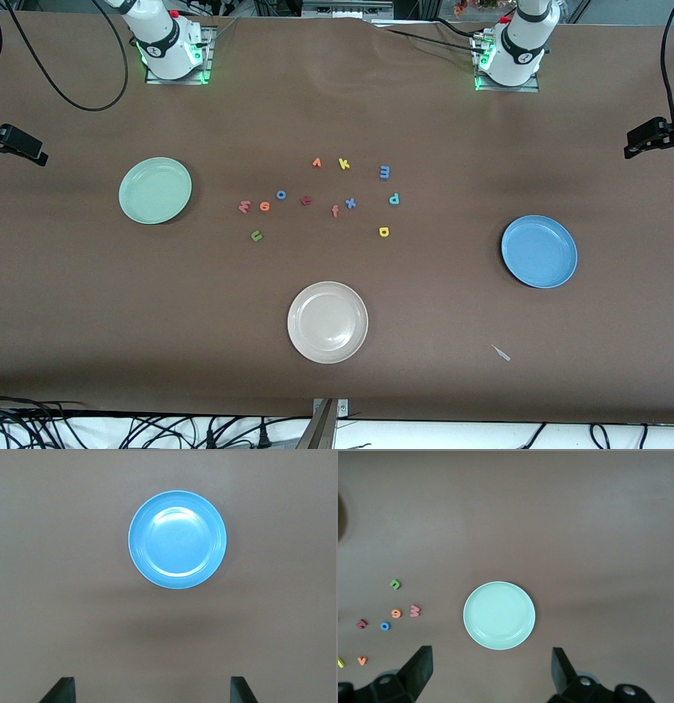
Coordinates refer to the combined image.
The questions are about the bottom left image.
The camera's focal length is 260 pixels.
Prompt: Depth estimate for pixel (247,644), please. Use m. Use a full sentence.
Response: From where the picture was taken, pixel (247,644) is about 0.592 m away.

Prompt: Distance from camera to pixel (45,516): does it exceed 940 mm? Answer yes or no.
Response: no

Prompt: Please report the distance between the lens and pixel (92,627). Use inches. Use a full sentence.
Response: The depth of pixel (92,627) is 23.3 in.

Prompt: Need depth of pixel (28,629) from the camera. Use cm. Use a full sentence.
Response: The camera is separated from pixel (28,629) by 59.4 cm.

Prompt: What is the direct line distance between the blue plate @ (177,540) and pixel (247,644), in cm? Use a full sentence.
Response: Pixel (247,644) lies at a distance from the blue plate @ (177,540) of about 28.3 cm.

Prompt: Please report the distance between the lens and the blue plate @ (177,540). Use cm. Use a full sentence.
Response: The distance from the camera to the blue plate @ (177,540) is 54.6 cm.

